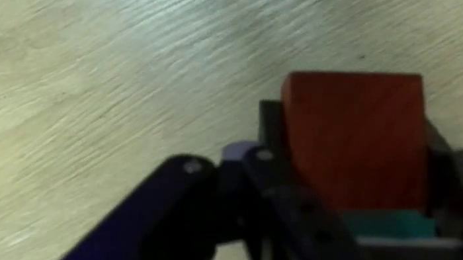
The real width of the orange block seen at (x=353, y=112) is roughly 4.0 cm.
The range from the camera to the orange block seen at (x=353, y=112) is 14.2 cm.
